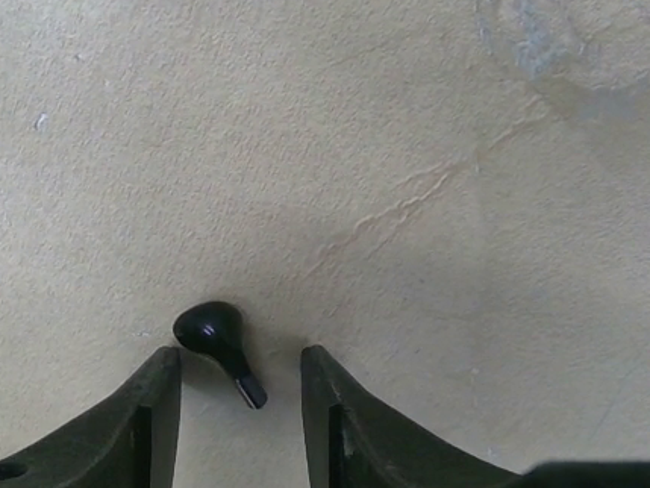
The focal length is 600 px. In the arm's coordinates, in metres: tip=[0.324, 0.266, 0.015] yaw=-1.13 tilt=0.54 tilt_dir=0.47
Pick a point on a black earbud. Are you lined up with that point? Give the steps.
Black earbud: at (209, 328)
Spot straight below the gripper: (240, 357)
Error right in the image ≈ -0.008 m
Error up in the image ≈ 0.009 m
Image right, in the arm's axes = (cos(yaw), sin(yaw)) = (cos(-1.13), sin(-1.13)) = (0.427, -0.904)
Image up, in the arm's axes = (-sin(yaw), cos(yaw)) = (0.904, 0.427)
Move = error right * image right + error up * image up = -0.008 * (0.427, -0.904) + 0.009 * (0.904, 0.427) = (0.005, 0.011) m
New position = tip + move = (0.324, 0.266) + (0.005, 0.011) = (0.329, 0.277) m
Length of the move = sqrt(0.005^2 + 0.011^2) = 0.012 m
Lined up (within 0.02 m)? 0.012 < 0.02, so yes
